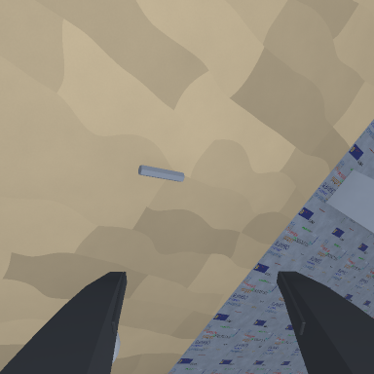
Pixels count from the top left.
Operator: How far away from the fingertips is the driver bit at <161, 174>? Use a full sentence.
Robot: The gap between the jaw tips and the driver bit at <161, 174> is about 0.092 metres.
